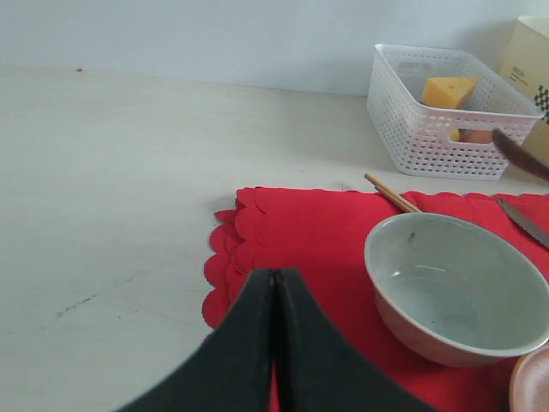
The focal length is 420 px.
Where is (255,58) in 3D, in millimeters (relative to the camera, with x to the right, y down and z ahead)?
(-27, -194, 639)

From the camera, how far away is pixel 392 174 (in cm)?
49.8

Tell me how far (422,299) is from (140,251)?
0.236 metres

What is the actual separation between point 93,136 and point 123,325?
27.3 centimetres

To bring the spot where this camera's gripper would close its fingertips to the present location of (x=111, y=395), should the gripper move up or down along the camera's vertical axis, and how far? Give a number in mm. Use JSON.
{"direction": "down", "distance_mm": 95}

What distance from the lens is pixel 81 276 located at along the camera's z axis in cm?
33.1

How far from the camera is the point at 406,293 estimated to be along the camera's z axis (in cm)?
34.5

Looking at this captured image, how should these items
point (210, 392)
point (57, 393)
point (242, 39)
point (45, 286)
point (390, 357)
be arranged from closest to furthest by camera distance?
point (210, 392) → point (57, 393) → point (390, 357) → point (45, 286) → point (242, 39)

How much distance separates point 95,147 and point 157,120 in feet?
0.305

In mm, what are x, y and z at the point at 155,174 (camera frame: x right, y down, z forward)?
(-124, -13, 449)

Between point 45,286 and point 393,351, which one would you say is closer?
point 393,351

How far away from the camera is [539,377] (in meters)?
0.289

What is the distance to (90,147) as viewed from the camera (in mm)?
479

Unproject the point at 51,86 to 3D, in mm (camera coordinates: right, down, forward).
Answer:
(-307, -140, 592)

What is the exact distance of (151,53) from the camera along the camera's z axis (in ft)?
2.071

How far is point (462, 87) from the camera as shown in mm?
521

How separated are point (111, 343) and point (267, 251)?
0.138 meters

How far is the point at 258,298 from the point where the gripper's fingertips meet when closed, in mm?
25

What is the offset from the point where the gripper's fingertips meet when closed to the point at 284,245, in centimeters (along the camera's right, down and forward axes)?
(0.8, 1.9, 25.1)

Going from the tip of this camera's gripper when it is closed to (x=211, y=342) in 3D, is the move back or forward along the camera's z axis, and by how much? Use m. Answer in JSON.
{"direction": "back", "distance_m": 0.041}

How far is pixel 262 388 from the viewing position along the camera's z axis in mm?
65

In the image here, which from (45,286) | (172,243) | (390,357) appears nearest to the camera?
(390,357)

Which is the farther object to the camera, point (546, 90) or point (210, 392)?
point (546, 90)

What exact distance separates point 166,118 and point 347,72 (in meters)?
0.287

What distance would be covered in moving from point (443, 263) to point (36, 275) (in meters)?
0.325

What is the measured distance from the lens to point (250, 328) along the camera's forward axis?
0.084 meters

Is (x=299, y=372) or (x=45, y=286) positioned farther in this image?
(x=45, y=286)
